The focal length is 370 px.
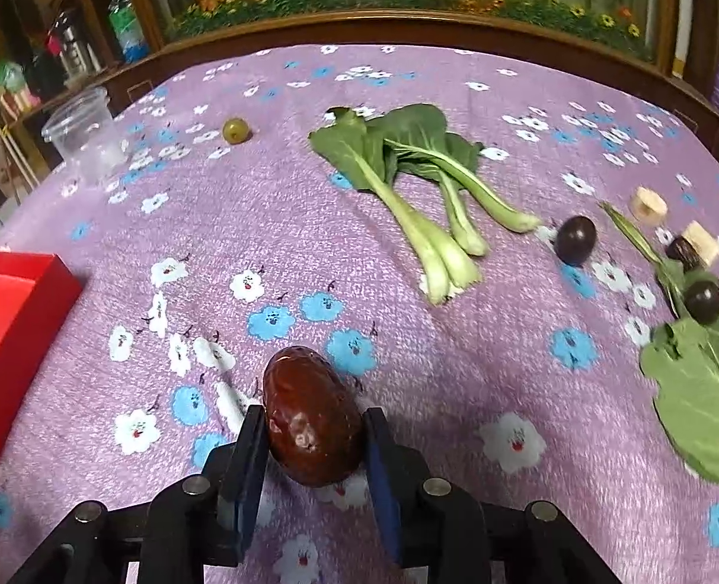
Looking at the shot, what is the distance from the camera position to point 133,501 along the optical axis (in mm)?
110

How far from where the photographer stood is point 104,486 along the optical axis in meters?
0.113

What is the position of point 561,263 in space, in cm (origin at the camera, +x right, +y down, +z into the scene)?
(11.2, -1.8, 17.9)

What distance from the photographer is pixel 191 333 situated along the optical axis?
0.518ft

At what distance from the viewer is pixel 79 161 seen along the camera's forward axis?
0.263 meters

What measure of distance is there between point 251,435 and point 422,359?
7.7cm

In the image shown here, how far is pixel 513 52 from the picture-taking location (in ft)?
2.866

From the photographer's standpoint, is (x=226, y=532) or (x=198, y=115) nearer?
(x=226, y=532)

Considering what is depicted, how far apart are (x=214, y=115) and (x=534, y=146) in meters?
0.314

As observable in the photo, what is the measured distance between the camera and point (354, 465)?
0.104m

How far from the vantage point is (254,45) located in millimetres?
987

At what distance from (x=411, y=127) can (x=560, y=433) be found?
0.210 m

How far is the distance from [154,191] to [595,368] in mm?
315

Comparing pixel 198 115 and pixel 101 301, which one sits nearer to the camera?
pixel 101 301

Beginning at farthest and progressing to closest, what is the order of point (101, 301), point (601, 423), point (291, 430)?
point (101, 301), point (601, 423), point (291, 430)

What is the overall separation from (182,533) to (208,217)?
0.204 meters

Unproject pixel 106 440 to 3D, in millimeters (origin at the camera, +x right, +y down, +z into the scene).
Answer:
(-115, 68, 127)

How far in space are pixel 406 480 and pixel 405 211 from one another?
14.0 centimetres

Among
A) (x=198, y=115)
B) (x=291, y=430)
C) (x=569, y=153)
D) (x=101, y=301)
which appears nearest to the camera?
(x=291, y=430)

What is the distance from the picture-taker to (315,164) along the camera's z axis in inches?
9.49

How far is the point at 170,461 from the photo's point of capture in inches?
4.81

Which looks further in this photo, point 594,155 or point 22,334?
point 594,155

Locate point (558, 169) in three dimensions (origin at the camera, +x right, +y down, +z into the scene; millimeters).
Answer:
(156, -96, 240)
